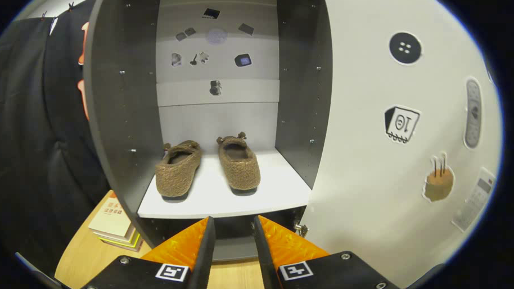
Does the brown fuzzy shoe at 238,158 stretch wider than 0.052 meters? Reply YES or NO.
YES.
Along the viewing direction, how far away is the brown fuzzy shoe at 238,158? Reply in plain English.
The camera sees the brown fuzzy shoe at 238,158 at a depth of 14.2 inches.
